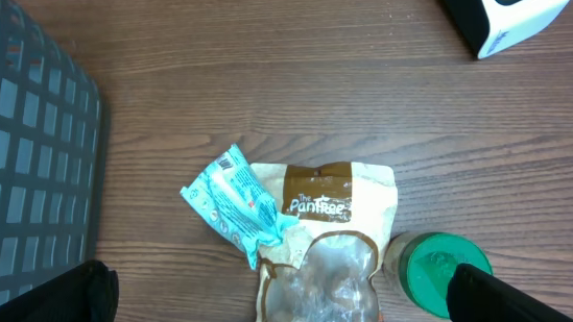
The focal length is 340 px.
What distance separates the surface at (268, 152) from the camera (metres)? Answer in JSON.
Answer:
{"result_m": 0.379}
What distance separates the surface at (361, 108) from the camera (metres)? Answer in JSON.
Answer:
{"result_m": 0.383}
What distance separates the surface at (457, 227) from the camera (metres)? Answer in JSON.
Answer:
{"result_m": 0.353}
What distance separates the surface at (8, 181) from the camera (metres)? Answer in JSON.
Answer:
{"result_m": 0.225}
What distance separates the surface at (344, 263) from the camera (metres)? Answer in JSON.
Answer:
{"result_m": 0.327}
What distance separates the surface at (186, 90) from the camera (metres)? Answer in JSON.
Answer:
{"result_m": 0.399}
